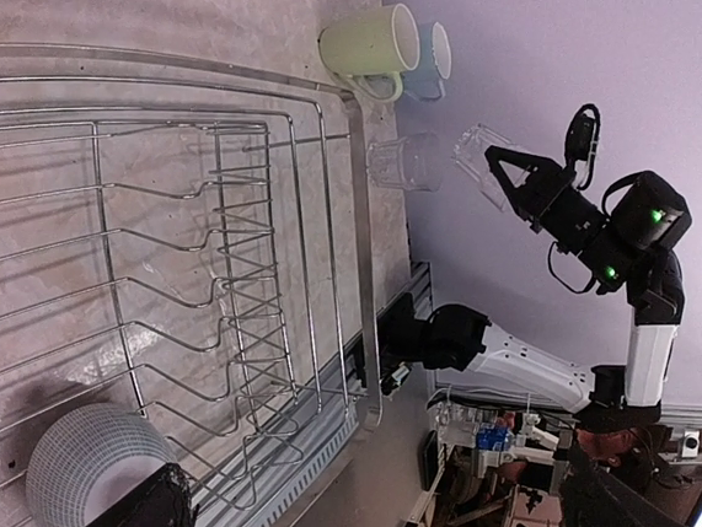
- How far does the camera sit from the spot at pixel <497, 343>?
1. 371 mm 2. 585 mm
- 2. 585 mm
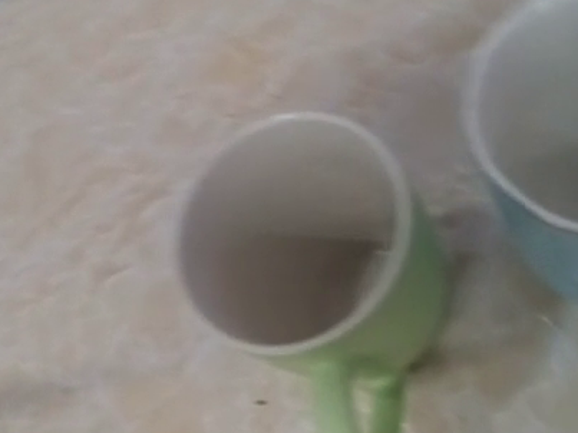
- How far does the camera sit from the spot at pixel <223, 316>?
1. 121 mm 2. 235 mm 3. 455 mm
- 2. 235 mm
